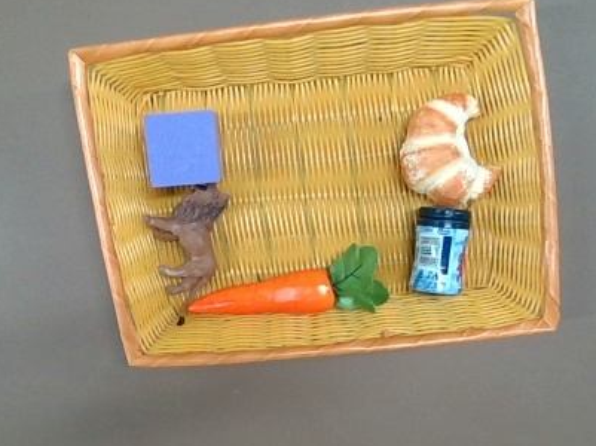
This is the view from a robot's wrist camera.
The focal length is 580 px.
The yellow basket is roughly 39.2 centimeters across.
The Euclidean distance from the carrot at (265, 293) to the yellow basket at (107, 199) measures 16.5 centimeters.
